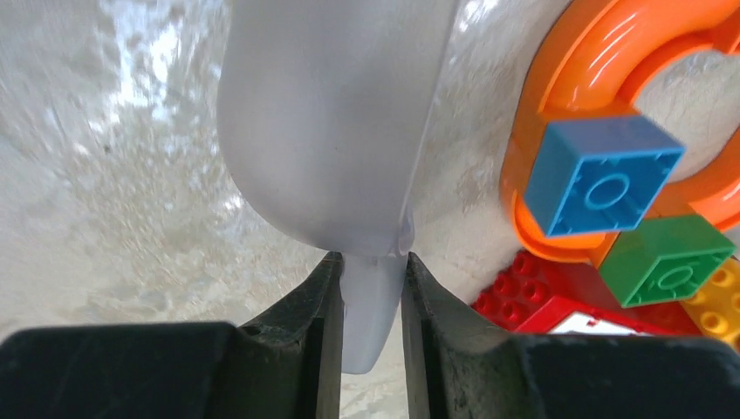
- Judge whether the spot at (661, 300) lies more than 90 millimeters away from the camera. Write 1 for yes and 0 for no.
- 1
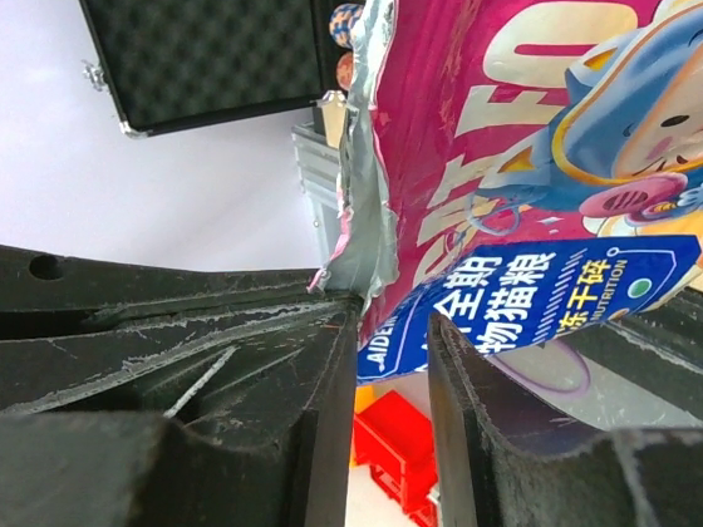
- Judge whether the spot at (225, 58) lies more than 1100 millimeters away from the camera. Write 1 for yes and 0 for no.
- 0
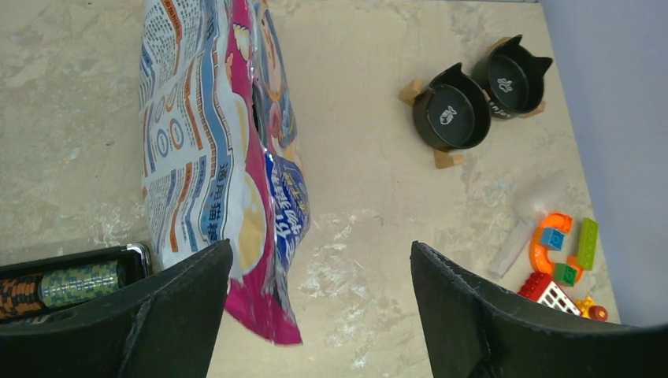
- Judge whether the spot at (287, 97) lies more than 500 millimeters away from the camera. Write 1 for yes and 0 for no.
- 0
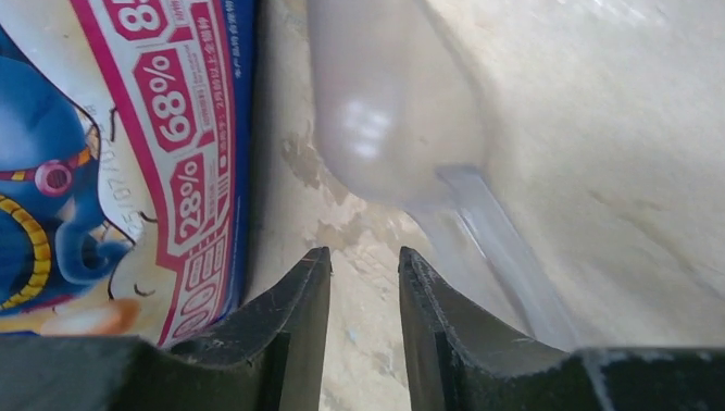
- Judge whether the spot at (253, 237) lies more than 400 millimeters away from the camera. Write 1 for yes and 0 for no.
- 0
